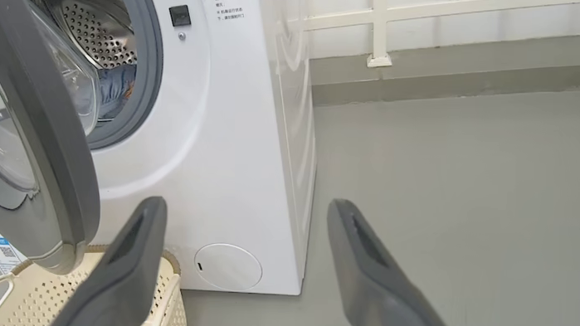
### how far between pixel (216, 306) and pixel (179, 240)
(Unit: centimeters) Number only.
13.0

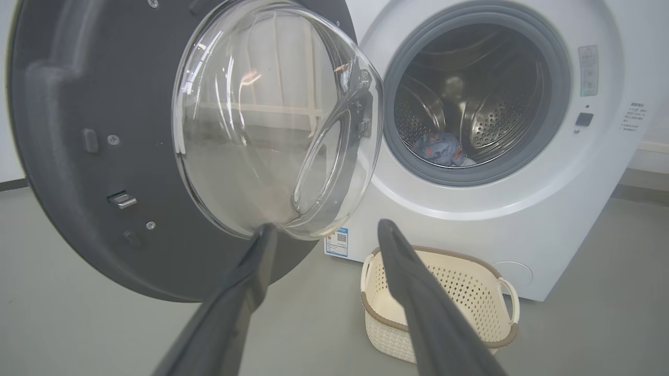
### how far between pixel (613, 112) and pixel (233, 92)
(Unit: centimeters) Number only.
54.9

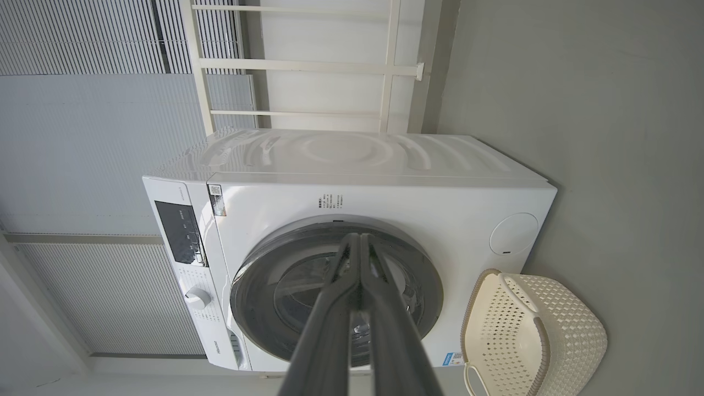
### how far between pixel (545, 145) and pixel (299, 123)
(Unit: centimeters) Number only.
88.1

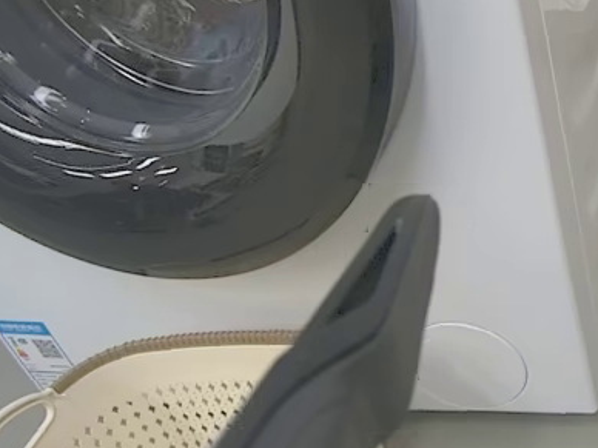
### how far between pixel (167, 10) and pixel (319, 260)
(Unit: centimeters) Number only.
20.9

